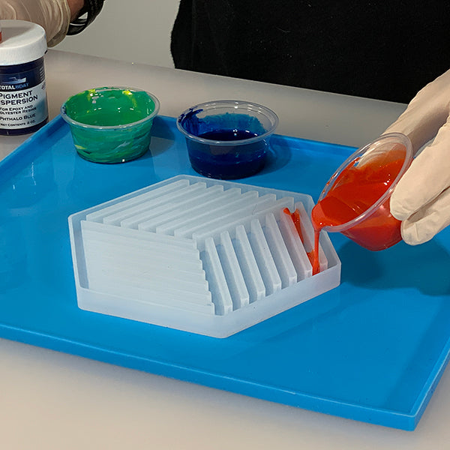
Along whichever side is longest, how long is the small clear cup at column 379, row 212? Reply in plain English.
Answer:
Probably 2.6 inches.
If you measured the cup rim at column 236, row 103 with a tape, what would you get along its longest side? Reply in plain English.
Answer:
Probably 2.9 inches.
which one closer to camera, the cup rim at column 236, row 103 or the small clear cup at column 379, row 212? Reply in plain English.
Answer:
The small clear cup is the nearer one.
